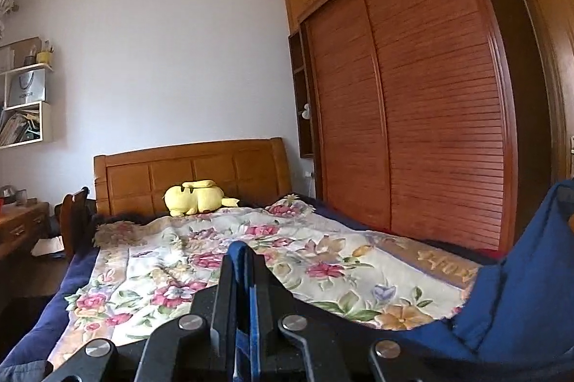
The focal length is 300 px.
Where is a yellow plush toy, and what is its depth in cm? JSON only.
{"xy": [201, 196], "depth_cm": 187.5}
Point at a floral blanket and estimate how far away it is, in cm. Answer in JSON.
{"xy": [377, 279], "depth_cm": 87.9}
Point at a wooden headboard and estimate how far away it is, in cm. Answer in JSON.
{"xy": [249, 169], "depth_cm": 221.8}
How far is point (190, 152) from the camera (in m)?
2.122
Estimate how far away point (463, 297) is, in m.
0.624
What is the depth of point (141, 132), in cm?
208.7
